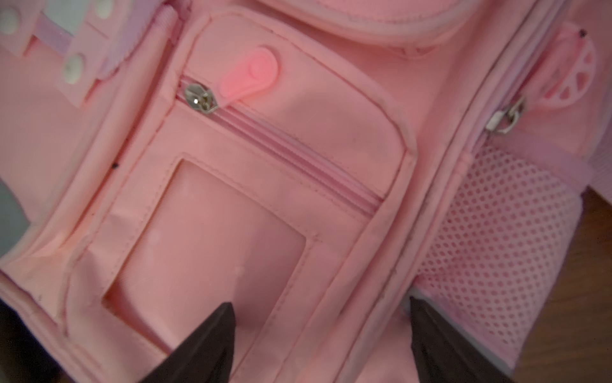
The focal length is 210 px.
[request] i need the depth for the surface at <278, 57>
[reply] Around 8.4cm.
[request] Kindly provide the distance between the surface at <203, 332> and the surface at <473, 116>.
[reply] They're about 11.5cm apart.
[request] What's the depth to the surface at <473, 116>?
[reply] 7.8cm from the camera.
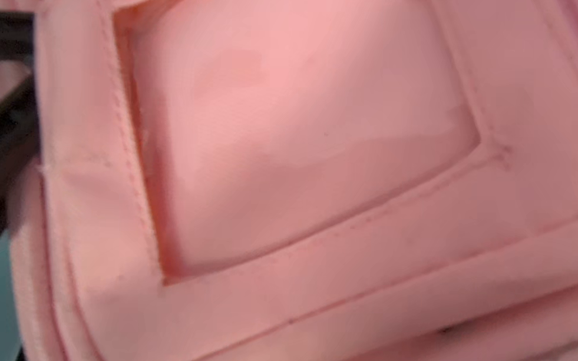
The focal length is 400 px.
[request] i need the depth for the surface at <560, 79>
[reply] Around 5.8cm.
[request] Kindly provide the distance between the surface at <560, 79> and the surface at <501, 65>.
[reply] They're about 1.0cm apart.
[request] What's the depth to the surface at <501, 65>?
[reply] 6.5cm from the camera.
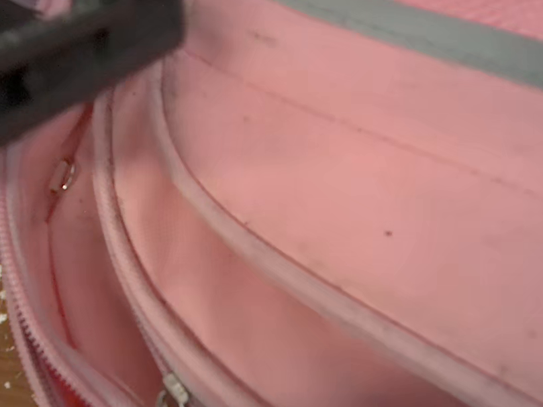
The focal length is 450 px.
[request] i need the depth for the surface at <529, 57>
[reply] Around 11.1cm.
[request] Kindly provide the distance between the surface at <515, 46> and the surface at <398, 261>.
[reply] They're about 4.7cm apart.
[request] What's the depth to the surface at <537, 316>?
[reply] 9.7cm from the camera.
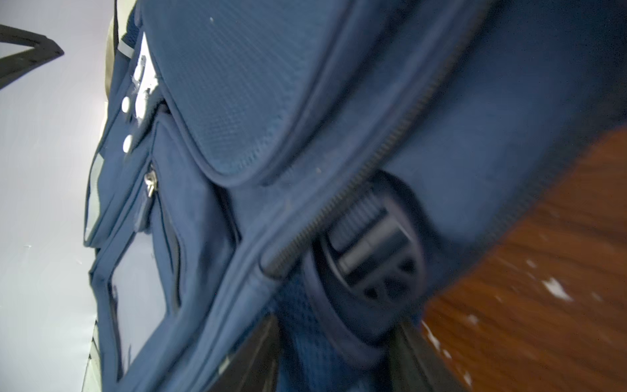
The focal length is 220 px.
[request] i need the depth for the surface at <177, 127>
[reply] Around 12.6cm.
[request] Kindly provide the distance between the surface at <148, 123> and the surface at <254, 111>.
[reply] They're about 13.1cm apart.
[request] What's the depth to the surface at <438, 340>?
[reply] 11.8cm from the camera.
